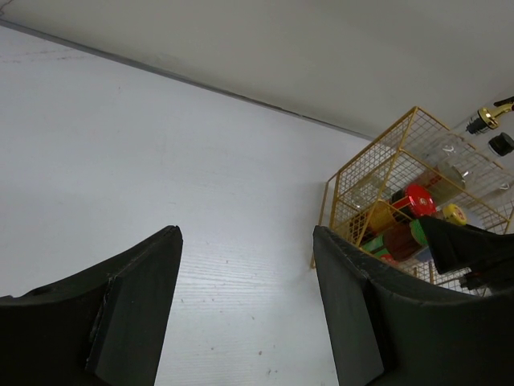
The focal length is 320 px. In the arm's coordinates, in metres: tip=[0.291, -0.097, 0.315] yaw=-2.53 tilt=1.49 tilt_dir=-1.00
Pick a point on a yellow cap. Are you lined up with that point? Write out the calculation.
Yellow cap: at (454, 215)
Going straight down, the gripper lands at: (143, 337)
Error right in the image: about 0.330 m
Error up in the image: about 0.138 m
Image right, in the arm's axes = (cos(yaw), sin(yaw)) = (cos(-2.53), sin(-2.53)) = (-0.819, -0.574)
Image up, in the arm's axes = (-sin(yaw), cos(yaw)) = (0.574, -0.819)
Move = error right * image right + error up * image up = 0.330 * (-0.819, -0.574) + 0.138 * (0.574, -0.819) = (-0.191, -0.302) m
Goal = tip + move = (0.291, -0.097) + (-0.191, -0.302) = (0.100, -0.399) m
Length of the move = sqrt((-0.191)^2 + (-0.302)^2) = 0.357 m
Lined up (within 0.02 m)? 0.357 >= 0.02, so no
